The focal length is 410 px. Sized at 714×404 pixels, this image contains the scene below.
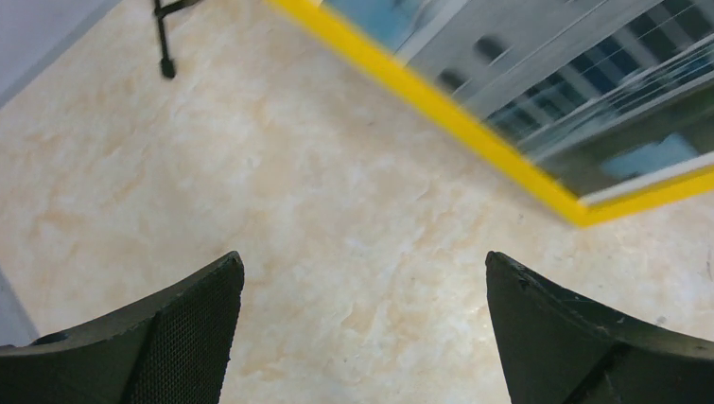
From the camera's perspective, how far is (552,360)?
9.3cm

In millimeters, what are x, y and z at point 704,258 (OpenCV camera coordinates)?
(321, 52, 366)

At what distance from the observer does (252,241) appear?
44.2cm

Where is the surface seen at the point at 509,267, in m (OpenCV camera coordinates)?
(0.049, 0.021, 0.130)

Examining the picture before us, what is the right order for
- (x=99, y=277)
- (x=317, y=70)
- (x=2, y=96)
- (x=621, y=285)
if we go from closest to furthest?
(x=621, y=285) → (x=317, y=70) → (x=99, y=277) → (x=2, y=96)

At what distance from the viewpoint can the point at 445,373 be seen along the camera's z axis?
0.40m

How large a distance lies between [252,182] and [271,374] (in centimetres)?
20.6

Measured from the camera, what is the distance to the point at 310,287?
0.43 m

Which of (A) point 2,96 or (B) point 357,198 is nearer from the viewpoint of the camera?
(B) point 357,198

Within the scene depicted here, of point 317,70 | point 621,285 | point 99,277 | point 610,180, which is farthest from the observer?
point 99,277

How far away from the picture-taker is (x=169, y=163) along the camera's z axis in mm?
464

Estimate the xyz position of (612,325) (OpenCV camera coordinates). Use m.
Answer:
(0.056, 0.027, 0.087)

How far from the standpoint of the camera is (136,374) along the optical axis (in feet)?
0.26

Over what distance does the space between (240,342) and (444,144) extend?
11.80 inches

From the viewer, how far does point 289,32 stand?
17.66 inches

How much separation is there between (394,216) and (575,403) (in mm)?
335

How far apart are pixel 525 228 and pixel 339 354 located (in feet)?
0.74

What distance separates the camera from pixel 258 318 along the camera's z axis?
1.430 ft

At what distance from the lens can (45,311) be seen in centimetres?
48.0

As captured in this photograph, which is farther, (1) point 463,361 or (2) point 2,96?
(2) point 2,96

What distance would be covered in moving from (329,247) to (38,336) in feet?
1.21

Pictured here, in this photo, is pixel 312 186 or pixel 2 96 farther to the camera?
pixel 2 96

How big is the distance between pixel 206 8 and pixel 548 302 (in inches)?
19.37
